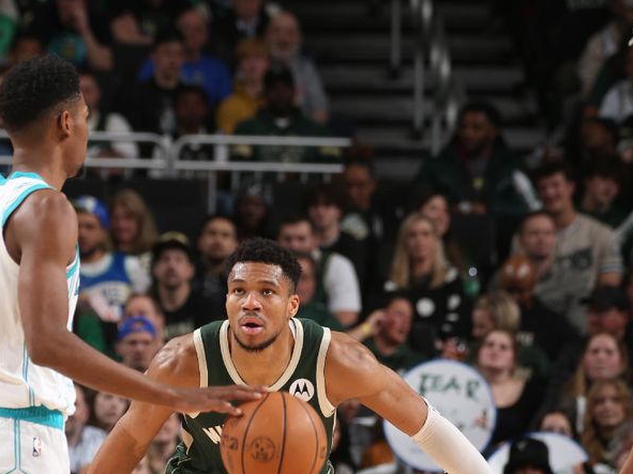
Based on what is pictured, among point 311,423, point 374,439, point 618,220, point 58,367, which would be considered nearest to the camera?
point 58,367

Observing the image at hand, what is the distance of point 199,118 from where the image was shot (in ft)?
70.1

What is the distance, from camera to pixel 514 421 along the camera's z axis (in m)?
17.5

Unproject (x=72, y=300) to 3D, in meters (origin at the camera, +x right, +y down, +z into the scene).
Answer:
(-0.67, 0.17, 8.55)

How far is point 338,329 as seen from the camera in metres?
17.8

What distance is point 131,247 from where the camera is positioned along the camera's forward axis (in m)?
19.3

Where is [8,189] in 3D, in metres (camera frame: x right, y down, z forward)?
(-0.85, -0.13, 8.63)

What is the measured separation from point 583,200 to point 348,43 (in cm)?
612

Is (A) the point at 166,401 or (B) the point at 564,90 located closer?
(A) the point at 166,401

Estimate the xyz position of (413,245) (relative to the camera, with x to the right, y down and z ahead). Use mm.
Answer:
(589, 52, 18960)

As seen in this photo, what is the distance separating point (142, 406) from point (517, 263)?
861 centimetres

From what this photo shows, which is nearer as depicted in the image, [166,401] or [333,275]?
[166,401]

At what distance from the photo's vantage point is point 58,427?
28.3 ft

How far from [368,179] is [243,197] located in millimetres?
1228

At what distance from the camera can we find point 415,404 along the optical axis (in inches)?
431

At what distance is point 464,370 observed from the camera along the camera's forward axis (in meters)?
16.8

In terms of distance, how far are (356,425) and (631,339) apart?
6.59 feet

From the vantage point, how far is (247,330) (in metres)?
10.6

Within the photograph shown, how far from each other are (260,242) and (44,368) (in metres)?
2.51

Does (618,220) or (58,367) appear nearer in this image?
(58,367)

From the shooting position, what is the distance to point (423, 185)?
20775mm

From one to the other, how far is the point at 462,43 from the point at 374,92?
1101 millimetres

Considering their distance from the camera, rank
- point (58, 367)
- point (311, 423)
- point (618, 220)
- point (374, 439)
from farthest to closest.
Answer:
point (618, 220) → point (374, 439) → point (311, 423) → point (58, 367)
